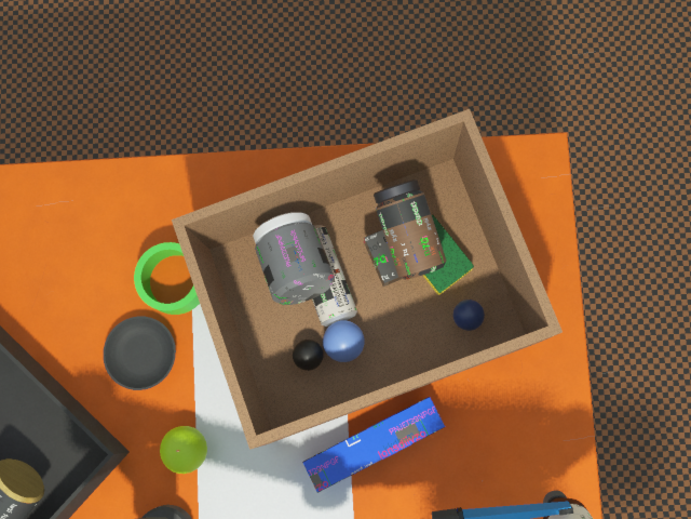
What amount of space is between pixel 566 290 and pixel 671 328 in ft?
3.075

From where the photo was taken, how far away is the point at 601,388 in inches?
80.25

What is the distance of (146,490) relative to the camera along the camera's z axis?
121.6 cm

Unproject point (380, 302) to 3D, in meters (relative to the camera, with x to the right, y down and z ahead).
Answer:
(0.049, 0.060, 1.243)

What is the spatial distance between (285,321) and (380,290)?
0.141 meters

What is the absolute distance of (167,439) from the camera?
3.853 feet

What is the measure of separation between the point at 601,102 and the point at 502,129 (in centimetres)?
25.0

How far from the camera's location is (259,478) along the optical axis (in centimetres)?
121.1

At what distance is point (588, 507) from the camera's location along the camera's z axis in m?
1.188

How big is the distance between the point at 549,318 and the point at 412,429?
0.246 metres

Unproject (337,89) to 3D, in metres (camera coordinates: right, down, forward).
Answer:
(-0.020, -0.422, 2.188)

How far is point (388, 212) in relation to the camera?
112.8 centimetres

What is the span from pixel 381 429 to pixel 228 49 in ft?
4.373

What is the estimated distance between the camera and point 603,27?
2186 mm

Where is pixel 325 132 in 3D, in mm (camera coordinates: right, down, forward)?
(-49, -312, 2170)

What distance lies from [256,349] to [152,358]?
148mm

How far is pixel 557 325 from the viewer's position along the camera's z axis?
3.482 feet

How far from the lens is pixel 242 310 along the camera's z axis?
124.9 cm
